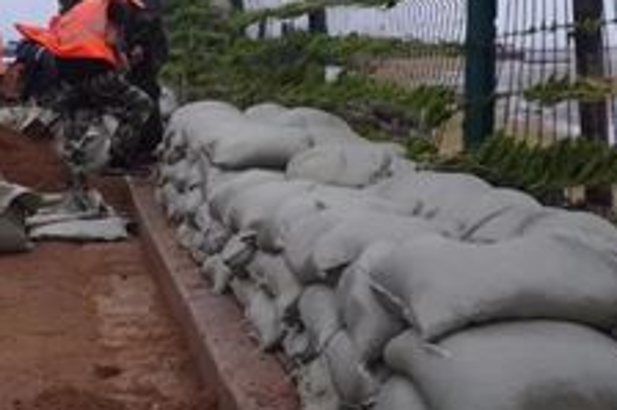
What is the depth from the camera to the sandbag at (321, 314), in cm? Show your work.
Opposite edges: (311, 284), (321, 351)
Real size across the line of sight ≈ 15.8 cm
Size in the image = √((321 - 311)² + (351 - 284)²) = 68 px
Focal length ≈ 1250 px
Depth = focal length · real size / size in the image = 1250 · 15.8 / 68 = 290.4 cm
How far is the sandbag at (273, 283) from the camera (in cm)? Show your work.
Opposite edges: (253, 256), (294, 310)
Real size across the line of sight ≈ 18.5 cm
Size in the image = √((294 - 253)² + (310 - 256)²) = 68 px
Depth = focal length · real size / size in the image = 1250 · 18.5 / 68 = 340.1 cm
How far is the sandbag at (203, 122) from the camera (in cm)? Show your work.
Opposite edges: (167, 142), (234, 105)
Real size across the line of sight ≈ 36.2 cm
Size in the image = √((234 - 167)² + (142 - 105)²) = 77 px
Depth = focal length · real size / size in the image = 1250 · 36.2 / 77 = 587.7 cm
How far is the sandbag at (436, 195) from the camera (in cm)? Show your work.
Opposite edges: (371, 192), (485, 191)
Real size across the line of sight ≈ 30.2 cm
Size in the image = √((485 - 371)² + (192 - 191)²) = 114 px
Depth = focal length · real size / size in the image = 1250 · 30.2 / 114 = 331.1 cm
